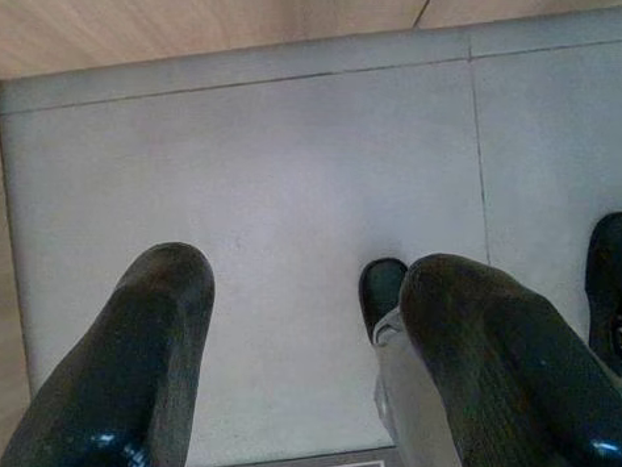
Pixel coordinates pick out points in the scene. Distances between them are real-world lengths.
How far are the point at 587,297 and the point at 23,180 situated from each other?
2.253 ft

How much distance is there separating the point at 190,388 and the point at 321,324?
57.1 cm

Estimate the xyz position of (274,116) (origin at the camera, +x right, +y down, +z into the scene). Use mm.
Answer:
(-44, -138, 627)

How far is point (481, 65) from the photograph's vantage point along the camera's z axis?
62.8 cm

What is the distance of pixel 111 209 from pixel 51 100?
14.8 centimetres

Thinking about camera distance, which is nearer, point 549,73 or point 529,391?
point 529,391

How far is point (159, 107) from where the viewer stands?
0.62 meters

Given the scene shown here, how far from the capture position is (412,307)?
10.2 centimetres

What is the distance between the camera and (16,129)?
62.2cm

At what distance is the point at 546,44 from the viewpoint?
62.7 centimetres

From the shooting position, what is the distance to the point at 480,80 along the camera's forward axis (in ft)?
2.06

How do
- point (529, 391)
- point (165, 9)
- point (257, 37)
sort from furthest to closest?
point (257, 37)
point (165, 9)
point (529, 391)

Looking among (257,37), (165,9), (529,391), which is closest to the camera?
(529,391)

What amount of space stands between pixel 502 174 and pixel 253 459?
0.46 metres

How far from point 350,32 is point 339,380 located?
405 mm

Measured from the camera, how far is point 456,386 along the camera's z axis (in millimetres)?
83

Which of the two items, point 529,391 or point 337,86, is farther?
point 337,86

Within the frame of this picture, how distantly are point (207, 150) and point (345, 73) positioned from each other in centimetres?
18.5

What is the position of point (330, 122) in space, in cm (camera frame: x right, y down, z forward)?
(2.2, -12.9, 62.9)

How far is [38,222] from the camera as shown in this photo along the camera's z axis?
2.067 feet

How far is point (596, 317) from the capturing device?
64.1cm

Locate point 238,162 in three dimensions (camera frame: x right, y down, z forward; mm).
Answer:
(-87, -84, 631)

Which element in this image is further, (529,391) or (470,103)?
(470,103)
